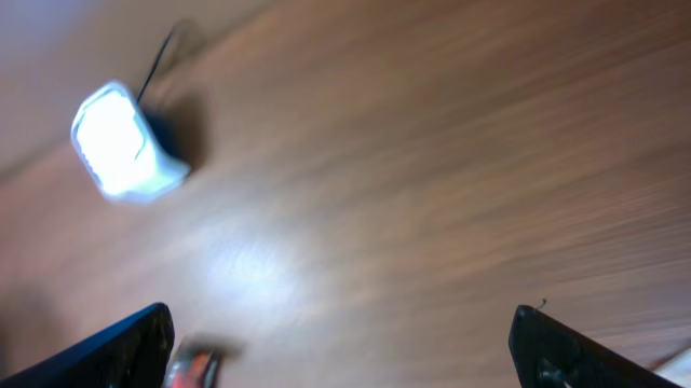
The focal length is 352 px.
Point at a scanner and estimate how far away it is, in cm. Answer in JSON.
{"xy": [123, 140], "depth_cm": 42.7}
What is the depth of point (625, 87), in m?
0.307
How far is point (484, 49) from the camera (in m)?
0.353
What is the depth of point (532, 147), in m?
0.329
